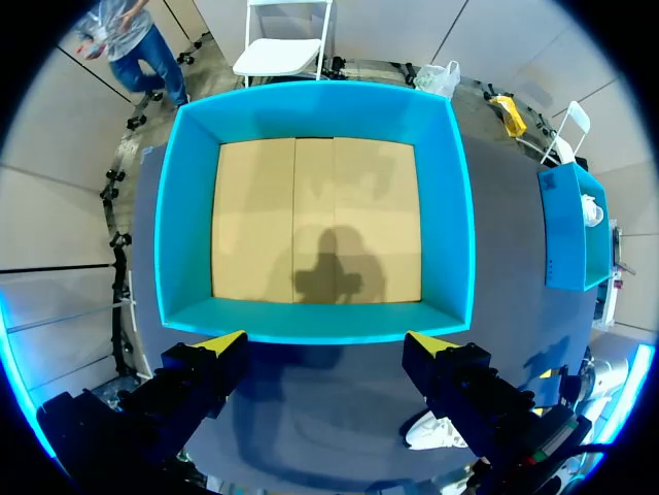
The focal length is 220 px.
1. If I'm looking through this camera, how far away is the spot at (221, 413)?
Roughly 342 millimetres from the viewpoint.
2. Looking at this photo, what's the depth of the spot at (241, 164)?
Somewhere near 338 millimetres.
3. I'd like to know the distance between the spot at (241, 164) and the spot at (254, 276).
Best guess: 196 millimetres.
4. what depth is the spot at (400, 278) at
Close to 340 millimetres.
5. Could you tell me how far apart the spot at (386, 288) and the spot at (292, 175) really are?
Estimated: 238 millimetres.
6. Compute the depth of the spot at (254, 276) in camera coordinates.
Looks like 338 millimetres.
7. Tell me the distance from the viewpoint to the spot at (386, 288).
Its depth is about 340 millimetres.
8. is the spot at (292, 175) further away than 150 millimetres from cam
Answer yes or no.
yes
